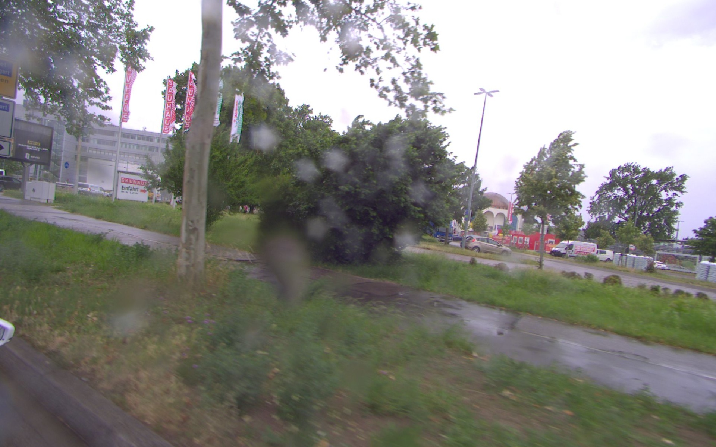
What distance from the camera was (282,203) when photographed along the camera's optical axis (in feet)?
43.0

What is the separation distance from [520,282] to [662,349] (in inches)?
202

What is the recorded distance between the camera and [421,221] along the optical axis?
11.7 meters

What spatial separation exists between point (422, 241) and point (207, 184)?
9872 mm

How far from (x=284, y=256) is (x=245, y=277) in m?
6.85

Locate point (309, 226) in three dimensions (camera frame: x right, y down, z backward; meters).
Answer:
(-1.76, -0.25, -12.92)

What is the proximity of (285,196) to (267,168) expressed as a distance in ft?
35.3

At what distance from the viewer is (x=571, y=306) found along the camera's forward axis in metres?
9.45

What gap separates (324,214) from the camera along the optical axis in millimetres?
11904

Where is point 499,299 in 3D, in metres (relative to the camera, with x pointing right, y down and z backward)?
(3.47, 1.57, -9.11)

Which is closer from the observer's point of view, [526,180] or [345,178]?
[345,178]

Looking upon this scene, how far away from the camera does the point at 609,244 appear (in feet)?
200

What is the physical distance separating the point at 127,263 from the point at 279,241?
776cm

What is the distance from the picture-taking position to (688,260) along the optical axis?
60.4m

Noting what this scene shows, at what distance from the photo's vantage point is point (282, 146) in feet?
78.2

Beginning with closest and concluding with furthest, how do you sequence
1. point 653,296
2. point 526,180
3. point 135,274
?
point 135,274
point 653,296
point 526,180

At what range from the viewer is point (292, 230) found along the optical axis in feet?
43.6

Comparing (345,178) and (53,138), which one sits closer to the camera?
(345,178)

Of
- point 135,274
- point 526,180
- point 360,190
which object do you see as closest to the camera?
point 135,274

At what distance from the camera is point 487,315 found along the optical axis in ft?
24.6

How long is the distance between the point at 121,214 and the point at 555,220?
22339 millimetres

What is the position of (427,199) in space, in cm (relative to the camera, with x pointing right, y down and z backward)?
(220, -106, -1198)
